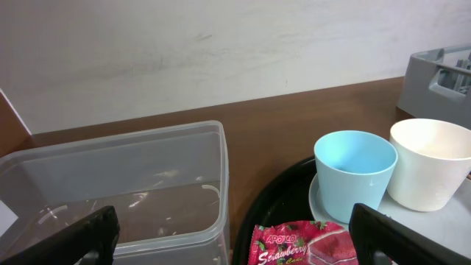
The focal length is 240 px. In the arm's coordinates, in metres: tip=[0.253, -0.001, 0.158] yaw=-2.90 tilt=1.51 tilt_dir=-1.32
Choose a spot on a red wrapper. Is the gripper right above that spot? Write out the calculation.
Red wrapper: pixel (299, 242)
Spot straight below the gripper: below the picture
Gap right in the picture ≈ 0.044 m
Gap up in the picture ≈ 0.086 m
Picture right, in the arm's axes = (cos(yaw), sin(yaw)) = (cos(-2.90), sin(-2.90)) = (-0.971, -0.239)
Picture up, in the arm's axes = (-sin(yaw), cos(yaw)) = (0.239, -0.971)
Move = gap right × picture right + gap up × picture up = 0.044 × (-0.971, -0.239) + 0.086 × (0.239, -0.971) = (-0.022, -0.094) m
Target = tip + move = (0.253, -0.001) + (-0.022, -0.094) = (0.231, -0.095) m
Distance to move = √((-0.022)² + (-0.094)²) = 0.097 m
Lined up (within 0.02 m)? 0.097 ≥ 0.02, so no
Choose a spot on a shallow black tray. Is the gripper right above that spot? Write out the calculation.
Shallow black tray: pixel (280, 206)
Spot straight below the gripper: below the picture
Gap right in the picture ≈ 0.034 m
Gap up in the picture ≈ 0.151 m
Picture right, in the arm's axes = (cos(yaw), sin(yaw)) = (cos(-2.90), sin(-2.90)) = (-0.971, -0.239)
Picture up, in the arm's axes = (-sin(yaw), cos(yaw)) = (0.239, -0.971)
Move = gap right × picture right + gap up × picture up = 0.034 × (-0.971, -0.239) + 0.151 × (0.239, -0.971) = (0.003, -0.155) m
Target = tip + move = (0.253, -0.001) + (0.003, -0.155) = (0.256, -0.156) m
Distance to move = √(0.003² + (-0.155)²) = 0.155 m
Lined up (within 0.02 m)? 0.155 ≥ 0.02, so no
